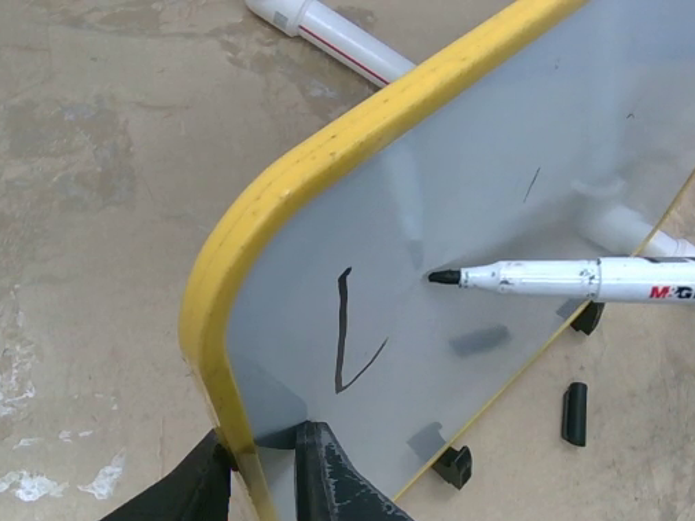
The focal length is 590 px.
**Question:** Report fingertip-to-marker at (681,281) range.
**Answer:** 97 mm

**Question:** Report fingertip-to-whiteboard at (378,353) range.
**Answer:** 33 mm

